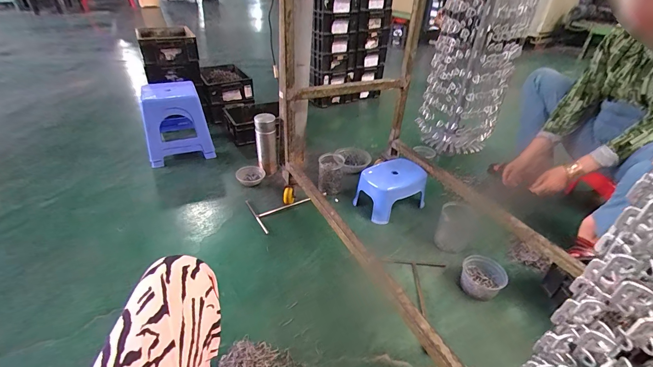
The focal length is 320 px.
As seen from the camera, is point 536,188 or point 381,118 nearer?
point 536,188

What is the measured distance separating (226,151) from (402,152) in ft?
2.745

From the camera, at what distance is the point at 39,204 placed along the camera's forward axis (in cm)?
111.1

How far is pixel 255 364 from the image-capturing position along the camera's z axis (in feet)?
2.212

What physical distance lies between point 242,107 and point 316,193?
99.4 centimetres

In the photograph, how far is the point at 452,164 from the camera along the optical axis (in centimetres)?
159.2

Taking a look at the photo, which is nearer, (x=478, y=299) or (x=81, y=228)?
(x=478, y=299)

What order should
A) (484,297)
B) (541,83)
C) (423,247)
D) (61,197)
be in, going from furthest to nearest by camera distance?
(541,83) → (61,197) → (423,247) → (484,297)

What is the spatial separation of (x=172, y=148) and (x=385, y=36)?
1553 mm

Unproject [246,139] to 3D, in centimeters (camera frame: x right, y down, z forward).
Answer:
(-39.3, -21.5, 155.2)

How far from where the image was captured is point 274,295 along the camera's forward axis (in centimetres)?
86.4

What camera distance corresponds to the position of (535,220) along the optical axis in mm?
1162

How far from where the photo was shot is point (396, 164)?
1.199m

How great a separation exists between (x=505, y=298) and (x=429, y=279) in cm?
20.6

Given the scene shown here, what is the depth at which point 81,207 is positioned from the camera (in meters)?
1.110

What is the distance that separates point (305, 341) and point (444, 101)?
0.874 meters

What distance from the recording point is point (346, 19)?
196.8 centimetres

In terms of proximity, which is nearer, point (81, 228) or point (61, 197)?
point (81, 228)

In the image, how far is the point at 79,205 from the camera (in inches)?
44.30

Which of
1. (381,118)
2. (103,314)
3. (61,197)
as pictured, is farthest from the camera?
(381,118)

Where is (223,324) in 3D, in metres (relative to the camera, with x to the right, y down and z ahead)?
(-0.258, 0.353, 0.794)

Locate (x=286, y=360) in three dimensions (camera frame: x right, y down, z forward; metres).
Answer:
(-0.091, 0.404, 0.721)

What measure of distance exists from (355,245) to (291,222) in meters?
0.360
